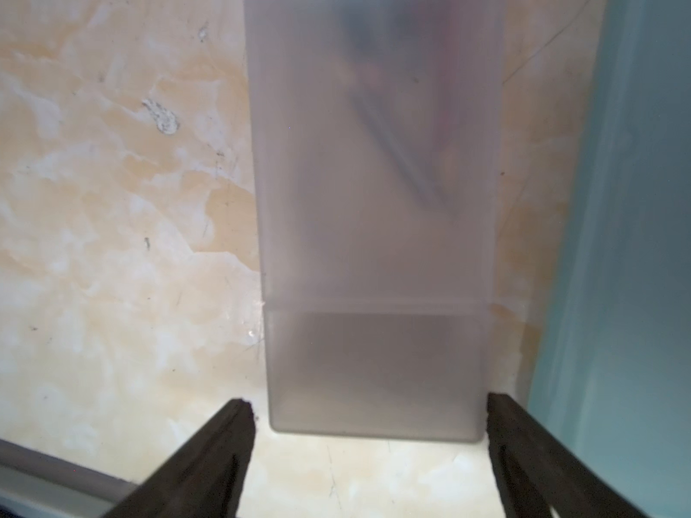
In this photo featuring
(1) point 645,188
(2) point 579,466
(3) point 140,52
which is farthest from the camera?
(3) point 140,52

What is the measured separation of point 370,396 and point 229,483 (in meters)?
0.05

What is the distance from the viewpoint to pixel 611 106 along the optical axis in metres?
0.09

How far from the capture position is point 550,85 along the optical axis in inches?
3.66

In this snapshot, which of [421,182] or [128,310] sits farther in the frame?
[128,310]

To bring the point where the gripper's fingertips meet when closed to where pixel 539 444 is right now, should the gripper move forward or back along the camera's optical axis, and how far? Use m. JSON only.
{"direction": "back", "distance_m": 0.028}

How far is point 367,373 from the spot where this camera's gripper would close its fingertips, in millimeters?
22

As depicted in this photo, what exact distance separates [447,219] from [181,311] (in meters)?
0.11

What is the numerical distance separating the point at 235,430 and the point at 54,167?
0.412 feet

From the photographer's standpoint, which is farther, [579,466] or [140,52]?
[140,52]

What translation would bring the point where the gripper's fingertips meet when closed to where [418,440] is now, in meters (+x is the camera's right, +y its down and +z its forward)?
(0.023, 0.020, 0.022)

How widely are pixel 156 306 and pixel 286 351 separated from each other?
0.193 feet

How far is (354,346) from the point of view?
11.6 cm

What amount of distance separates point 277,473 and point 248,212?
10.7cm

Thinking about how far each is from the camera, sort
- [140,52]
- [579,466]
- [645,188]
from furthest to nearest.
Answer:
[140,52] → [645,188] → [579,466]

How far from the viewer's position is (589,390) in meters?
0.10

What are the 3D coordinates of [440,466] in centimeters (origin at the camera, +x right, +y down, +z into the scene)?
(4.0, 8.0, 11.8)

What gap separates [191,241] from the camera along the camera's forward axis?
0.12 m

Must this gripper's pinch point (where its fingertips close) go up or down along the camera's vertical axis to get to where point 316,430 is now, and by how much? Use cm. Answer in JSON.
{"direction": "down", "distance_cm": 1.8}

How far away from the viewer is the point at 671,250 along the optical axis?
92mm

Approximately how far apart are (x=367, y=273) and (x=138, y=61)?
0.12 meters

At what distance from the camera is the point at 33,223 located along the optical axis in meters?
0.13

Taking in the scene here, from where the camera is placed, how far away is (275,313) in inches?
4.72

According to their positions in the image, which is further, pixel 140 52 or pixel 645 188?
pixel 140 52

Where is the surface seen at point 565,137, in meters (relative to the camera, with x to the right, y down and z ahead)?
(0.075, -0.039, 0.094)

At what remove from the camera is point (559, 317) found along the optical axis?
102 mm

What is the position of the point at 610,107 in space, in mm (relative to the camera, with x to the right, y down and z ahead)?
(88, -47, 89)
